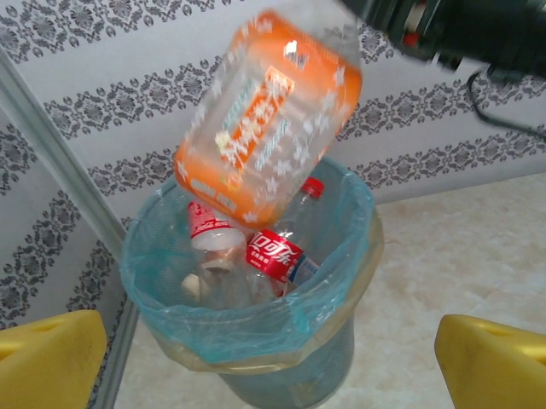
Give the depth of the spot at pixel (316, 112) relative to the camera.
9 inches

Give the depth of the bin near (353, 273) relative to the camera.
12 inches

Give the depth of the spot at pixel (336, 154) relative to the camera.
26 inches

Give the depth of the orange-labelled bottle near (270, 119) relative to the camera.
9 inches

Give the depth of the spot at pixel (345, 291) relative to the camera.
12 inches

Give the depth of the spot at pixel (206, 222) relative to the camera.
15 inches

